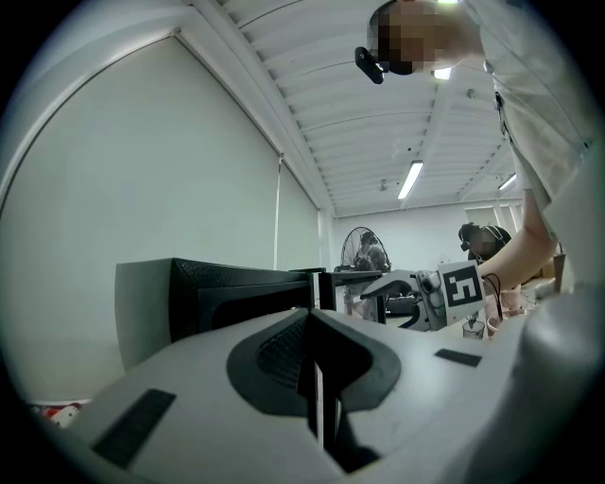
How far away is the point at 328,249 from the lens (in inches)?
123.52

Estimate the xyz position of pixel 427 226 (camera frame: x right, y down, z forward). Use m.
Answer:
(3.426, -0.403, 3.250)

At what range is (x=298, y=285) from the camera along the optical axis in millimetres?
294

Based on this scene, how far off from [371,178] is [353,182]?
1.305ft

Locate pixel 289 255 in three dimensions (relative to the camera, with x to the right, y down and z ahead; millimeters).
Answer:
(-188, 185, 1746)

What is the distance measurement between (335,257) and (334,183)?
1.819 meters

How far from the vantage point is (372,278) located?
22.33 inches

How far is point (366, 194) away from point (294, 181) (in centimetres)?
204.9

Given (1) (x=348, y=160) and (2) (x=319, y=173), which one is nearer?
(1) (x=348, y=160)

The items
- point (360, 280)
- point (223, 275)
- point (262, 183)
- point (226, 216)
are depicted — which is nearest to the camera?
point (223, 275)

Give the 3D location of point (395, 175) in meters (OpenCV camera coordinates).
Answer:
(1.907, -1.382, 2.554)

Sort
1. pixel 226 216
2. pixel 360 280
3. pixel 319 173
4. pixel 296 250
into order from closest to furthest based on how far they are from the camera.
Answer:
pixel 360 280, pixel 226 216, pixel 296 250, pixel 319 173

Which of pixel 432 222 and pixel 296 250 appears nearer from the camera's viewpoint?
pixel 296 250

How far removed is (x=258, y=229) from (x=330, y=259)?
214.2 cm

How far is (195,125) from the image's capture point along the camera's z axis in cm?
63.2

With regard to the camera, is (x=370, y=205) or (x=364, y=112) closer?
(x=364, y=112)

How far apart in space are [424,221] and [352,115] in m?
3.487

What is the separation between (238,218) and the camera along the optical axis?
1.017 meters

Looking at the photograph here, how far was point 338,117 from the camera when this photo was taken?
59.77 inches

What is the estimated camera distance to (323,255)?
3129mm

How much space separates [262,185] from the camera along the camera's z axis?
4.450ft

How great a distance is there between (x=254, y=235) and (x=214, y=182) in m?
0.530

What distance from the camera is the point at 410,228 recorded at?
340.6 cm
